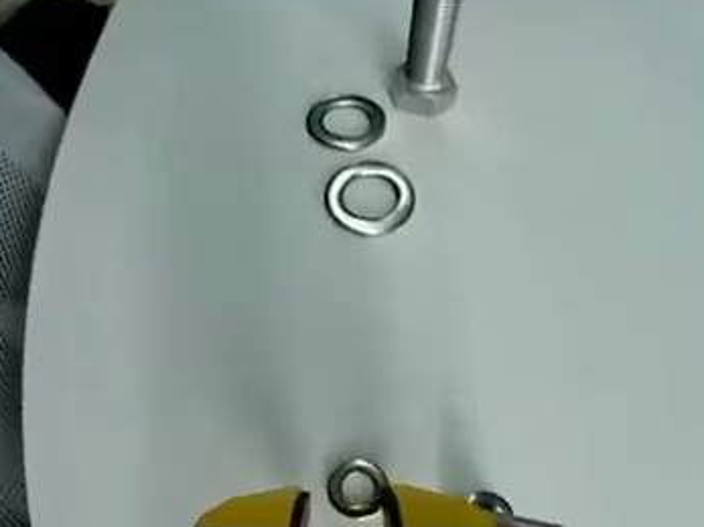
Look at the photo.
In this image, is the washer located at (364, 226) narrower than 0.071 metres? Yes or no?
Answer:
Yes.
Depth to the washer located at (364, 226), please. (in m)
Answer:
Approximately 0.159 metres.
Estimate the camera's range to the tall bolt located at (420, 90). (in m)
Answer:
Approximately 0.175 metres.
